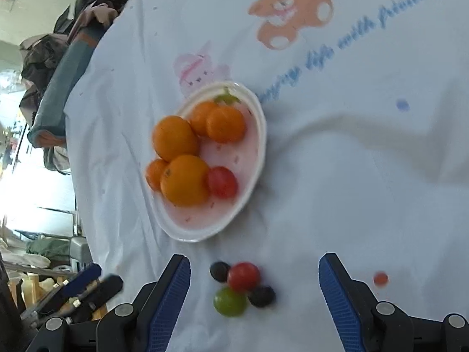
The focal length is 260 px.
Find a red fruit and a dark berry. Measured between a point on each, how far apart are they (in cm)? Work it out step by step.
Red fruit: pixel (244, 274), depth ≈ 23.0 cm
Dark berry: pixel (263, 295), depth ≈ 21.4 cm
Gap in the image plane ≈ 2.2 cm
Depth gap = 23.0 - 21.4 = 1.6 cm
Straight-line distance = sqrt(gap in the image plane^2 + depth gap^2) = sqrt(2.2^2 + 1.6^2) = 2.7 cm
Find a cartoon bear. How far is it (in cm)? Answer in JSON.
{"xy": [291, 7], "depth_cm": 26.3}
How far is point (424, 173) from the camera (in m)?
0.160
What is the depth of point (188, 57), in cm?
38.0
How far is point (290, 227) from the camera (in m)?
0.223
